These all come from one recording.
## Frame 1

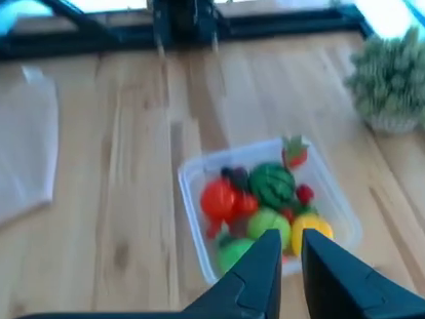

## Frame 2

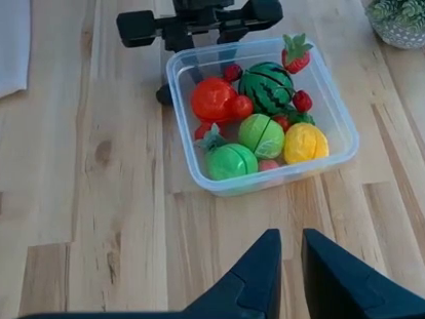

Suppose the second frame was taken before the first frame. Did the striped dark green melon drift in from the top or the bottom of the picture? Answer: The top
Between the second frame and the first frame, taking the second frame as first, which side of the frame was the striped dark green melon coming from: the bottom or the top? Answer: The top
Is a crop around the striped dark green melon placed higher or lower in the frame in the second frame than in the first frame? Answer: Higher
